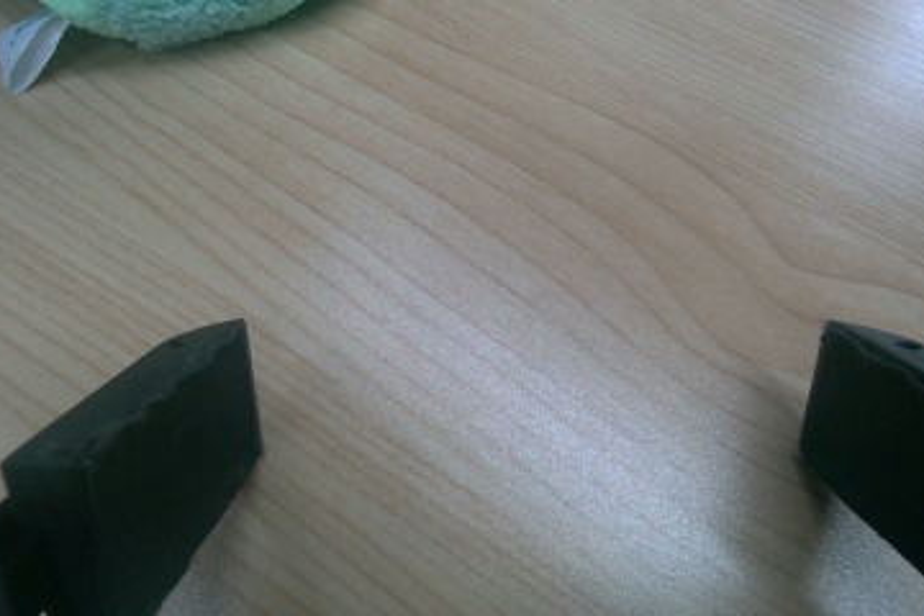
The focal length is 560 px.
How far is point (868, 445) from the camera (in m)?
0.072
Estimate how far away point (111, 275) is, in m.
0.111
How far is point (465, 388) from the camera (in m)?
0.101
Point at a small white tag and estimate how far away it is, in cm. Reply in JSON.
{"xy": [24, 44], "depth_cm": 13.5}
